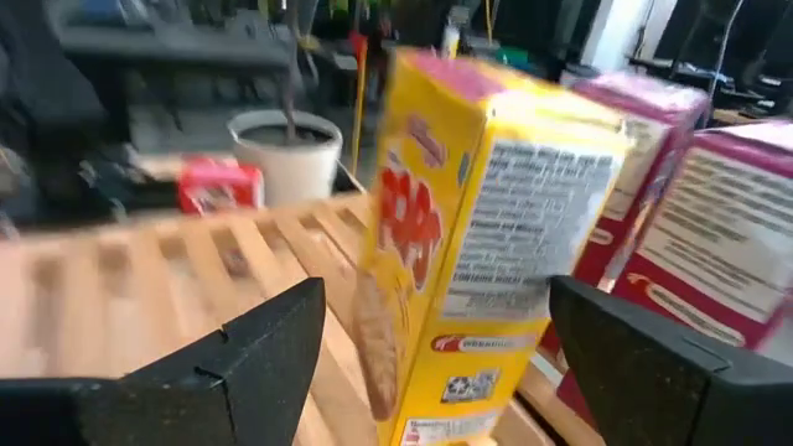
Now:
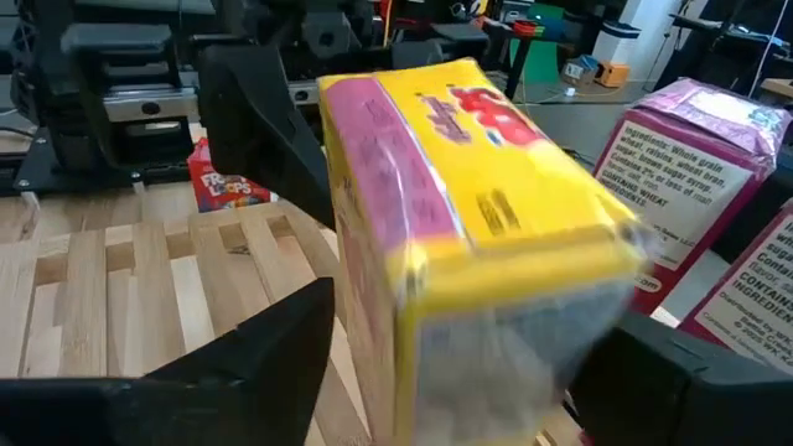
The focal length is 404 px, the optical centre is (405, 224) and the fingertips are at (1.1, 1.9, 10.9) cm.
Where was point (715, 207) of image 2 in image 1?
[646, 158]
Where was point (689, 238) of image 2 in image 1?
[630, 189]
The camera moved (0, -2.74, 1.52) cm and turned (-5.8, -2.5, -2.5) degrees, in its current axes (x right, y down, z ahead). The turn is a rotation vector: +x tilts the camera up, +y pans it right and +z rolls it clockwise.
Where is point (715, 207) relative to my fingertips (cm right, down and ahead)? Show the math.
Match in image 1: (646, 158)
Lens distortion: small
With the camera's turn undone = (646, 158) rotated by (5.8, 2.5, 2.5) degrees = (680, 124)
Parallax in y = 124 - 207 = -83 px
Pixels from centre = 124 - 224 = -100 px
Depth = (focal length * move down - pixels from centre * move ahead) / parallax = (404 * (-2.74) - (-100) * 1.52) / (-83) = (-1106.96 - (-152)) / (-83) = -954.96 / (-83) = 11.5 cm
Right of the camera = (x - centre x) * depth / focal length = (715 - 405) * 11.5 / 404 = 8.8 cm
Down from the camera = (y - centre y) * depth / focal length = (207 - 224) * 11.5 / 404 = -0.5 cm
From the fingertips = (right, down, depth) - fingertips = (8.8, -0.5, 11.5) - (1.1, 1.9, 10.9) = (7.7, -2.4, 0.6) cm
Between the fingers? no
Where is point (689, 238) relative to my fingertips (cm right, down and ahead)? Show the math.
Match in image 1: (630, 189)
Lens distortion: small
With the camera's turn undone = (630, 189) rotated by (5.8, 2.5, 2.5) degrees = (659, 157)
Parallax in y = 157 - 238 = -81 px
Pixels from centre = 157 - 224 = -67 px
Depth = (focal length * move down - pixels from centre * move ahead) / parallax = (404 * (-2.74) - (-67) * 1.52) / (-81) = (-1106.96 - (-101.84)) / (-81) = -1005.12 / (-81) = 12.4 cm
Right of the camera = (x - centre x) * depth / focal length = (689 - 405) * 12.4 / 404 = 8.7 cm
Down from the camera = (y - centre y) * depth / focal length = (238 - 224) * 12.4 / 404 = 0.4 cm
From the fingertips = (right, down, depth) - fingertips = (8.7, 0.4, 12.4) - (1.1, 1.9, 10.9) = (7.6, -1.5, 1.5) cm
Between the fingers? no
